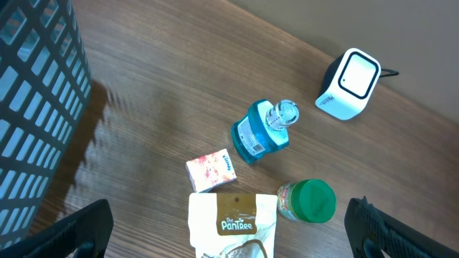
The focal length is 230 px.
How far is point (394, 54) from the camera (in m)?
0.516
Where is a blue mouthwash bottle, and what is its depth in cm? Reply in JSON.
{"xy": [259, 132], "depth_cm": 32.2}
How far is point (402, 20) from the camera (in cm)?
45.0
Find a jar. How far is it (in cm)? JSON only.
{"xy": [306, 201], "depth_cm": 35.1}
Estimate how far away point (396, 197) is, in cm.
50.0
